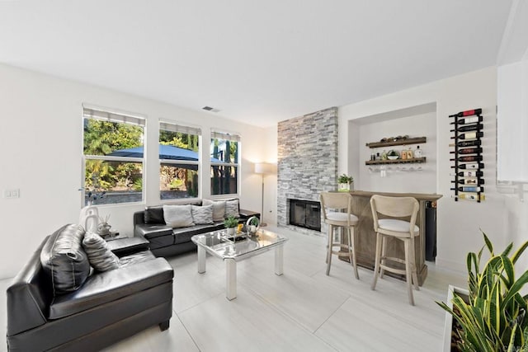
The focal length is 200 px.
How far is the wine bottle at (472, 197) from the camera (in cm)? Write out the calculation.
Endpoints: (456, 196), (484, 197)
Actual size ≈ 37.7 cm
Size in the image = sqrt((484 - 456)^2 + (197 - 196)^2) = 28 px
Distance = focal length * actual size / size in the image = 200 * 37.7 / 28 = 269.3 cm
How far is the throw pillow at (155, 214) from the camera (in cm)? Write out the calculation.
Endpoints: (143, 215), (163, 215)
Actual size ≈ 34.6 cm
Size in the image = 163 - 143 = 20 px
Distance = focal length * actual size / size in the image = 200 * 34.6 / 20 = 346.0 cm
